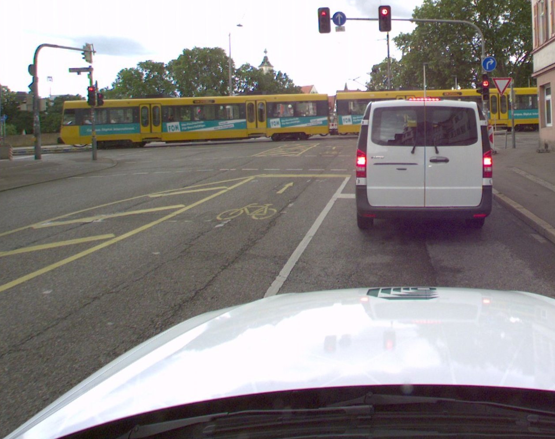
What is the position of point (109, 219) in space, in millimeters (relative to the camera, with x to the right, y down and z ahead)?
(-2603, -109, 8179)

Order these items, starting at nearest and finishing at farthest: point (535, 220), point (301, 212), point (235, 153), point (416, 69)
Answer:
point (535, 220), point (301, 212), point (235, 153), point (416, 69)

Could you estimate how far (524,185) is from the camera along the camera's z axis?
846cm

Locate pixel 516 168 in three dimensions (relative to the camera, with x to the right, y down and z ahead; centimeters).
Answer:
(709, -133, 1155)

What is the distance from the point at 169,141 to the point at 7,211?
24.1 metres

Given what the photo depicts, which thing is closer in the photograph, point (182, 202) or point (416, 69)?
point (182, 202)

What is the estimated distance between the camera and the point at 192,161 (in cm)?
1837

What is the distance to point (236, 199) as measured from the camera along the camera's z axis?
930 cm

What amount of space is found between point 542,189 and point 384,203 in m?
4.86

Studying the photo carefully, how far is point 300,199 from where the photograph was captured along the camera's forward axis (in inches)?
349

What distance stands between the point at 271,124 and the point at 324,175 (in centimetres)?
2074

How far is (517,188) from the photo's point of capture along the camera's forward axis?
8.08m

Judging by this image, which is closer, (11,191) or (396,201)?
(396,201)

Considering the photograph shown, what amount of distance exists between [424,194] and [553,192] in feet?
14.0

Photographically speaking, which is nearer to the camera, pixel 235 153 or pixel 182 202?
pixel 182 202

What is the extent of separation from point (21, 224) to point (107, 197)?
7.81 feet

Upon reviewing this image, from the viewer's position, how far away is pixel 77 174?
1689 centimetres

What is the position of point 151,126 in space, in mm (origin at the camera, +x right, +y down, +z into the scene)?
(-8465, -6670, 32853)

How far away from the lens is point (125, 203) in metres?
9.55

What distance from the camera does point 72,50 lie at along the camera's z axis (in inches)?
1080

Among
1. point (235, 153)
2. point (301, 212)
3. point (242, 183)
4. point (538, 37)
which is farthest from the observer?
point (235, 153)

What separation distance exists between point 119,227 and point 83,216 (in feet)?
4.73

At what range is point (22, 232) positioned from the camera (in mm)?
7639
